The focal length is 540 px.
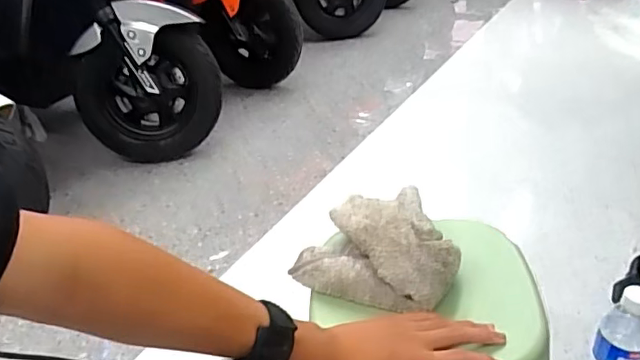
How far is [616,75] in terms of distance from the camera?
7.534 feet

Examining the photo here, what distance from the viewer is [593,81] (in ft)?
7.73

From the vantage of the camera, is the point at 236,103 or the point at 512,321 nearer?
the point at 512,321

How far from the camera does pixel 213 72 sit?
5.322 ft

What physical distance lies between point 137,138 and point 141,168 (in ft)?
0.30

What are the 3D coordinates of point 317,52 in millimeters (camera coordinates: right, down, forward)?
(-11, -589, 2479)

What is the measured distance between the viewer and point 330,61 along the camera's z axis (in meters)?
2.43

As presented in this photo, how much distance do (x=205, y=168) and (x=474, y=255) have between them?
1056mm

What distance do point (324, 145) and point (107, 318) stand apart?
51.27 inches

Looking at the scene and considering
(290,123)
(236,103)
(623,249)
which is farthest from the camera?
(236,103)

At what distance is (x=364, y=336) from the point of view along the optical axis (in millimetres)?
521

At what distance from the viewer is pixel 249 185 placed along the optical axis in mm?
1473

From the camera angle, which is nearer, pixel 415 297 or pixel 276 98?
pixel 415 297

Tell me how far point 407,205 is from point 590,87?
2.01 meters

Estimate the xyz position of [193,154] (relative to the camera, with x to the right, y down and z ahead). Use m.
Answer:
(-0.385, -0.077, 1.636)

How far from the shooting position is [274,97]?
81.17 inches

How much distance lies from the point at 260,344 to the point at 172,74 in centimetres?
132.6

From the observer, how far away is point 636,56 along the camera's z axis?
7.451 feet

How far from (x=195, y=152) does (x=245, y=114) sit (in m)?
0.34

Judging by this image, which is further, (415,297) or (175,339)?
(415,297)

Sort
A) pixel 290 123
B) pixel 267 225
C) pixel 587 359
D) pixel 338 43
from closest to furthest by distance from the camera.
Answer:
1. pixel 587 359
2. pixel 267 225
3. pixel 290 123
4. pixel 338 43

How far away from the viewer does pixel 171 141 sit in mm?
1611

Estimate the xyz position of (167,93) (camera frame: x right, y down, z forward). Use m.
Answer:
(-0.464, -0.263, 1.636)
